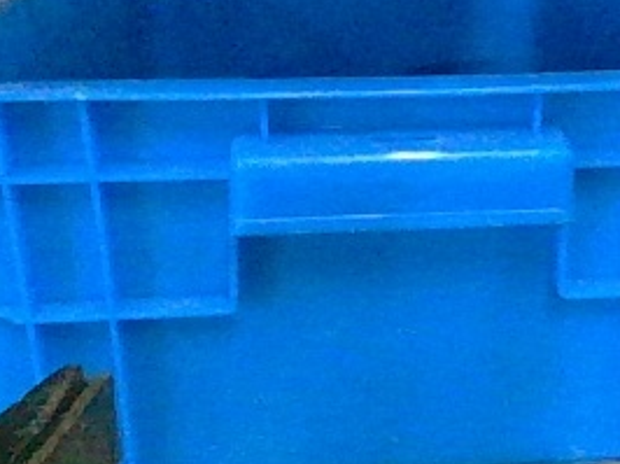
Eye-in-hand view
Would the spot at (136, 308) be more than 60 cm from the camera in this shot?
No
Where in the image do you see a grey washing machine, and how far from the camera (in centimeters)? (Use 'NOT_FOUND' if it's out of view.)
NOT_FOUND
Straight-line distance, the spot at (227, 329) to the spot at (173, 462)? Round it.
Estimated: 6 cm.
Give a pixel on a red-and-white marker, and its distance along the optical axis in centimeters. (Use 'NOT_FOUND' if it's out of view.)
NOT_FOUND
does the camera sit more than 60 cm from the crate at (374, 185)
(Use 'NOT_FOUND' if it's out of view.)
No
